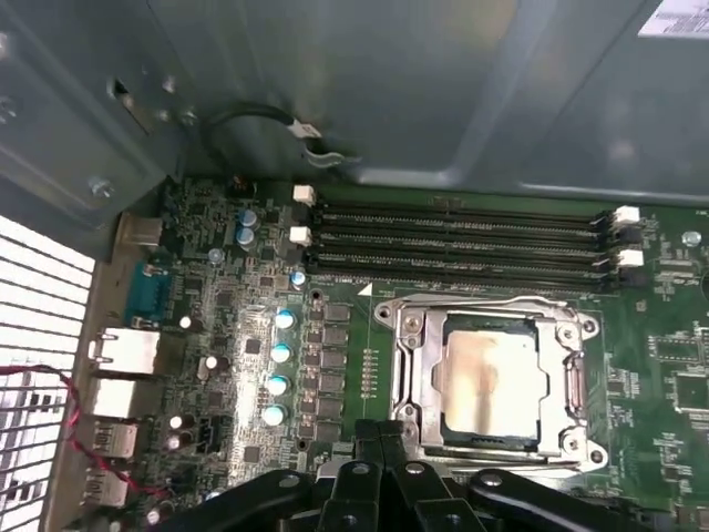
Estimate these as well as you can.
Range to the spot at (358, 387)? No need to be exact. 19 centimetres
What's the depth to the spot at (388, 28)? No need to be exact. 13 centimetres
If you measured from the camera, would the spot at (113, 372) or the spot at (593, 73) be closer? The spot at (593, 73)
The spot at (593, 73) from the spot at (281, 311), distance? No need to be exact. 15 centimetres
